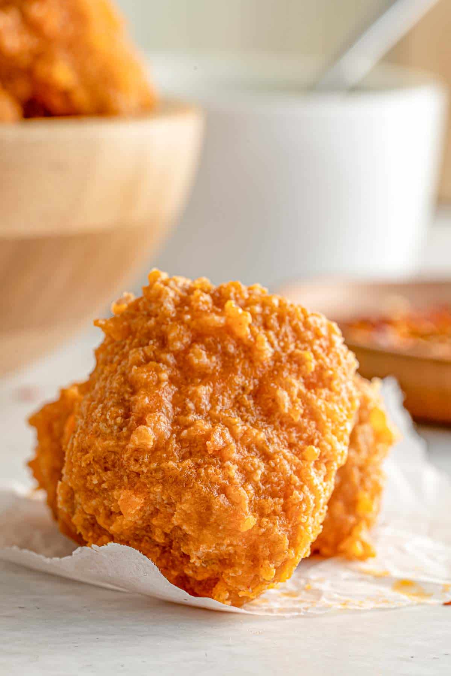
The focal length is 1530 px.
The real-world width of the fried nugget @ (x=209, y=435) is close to 5.5 centimetres.
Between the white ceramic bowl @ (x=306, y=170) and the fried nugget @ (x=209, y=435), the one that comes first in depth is the fried nugget.
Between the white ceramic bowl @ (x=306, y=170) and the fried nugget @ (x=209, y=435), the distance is 19.9 centimetres.
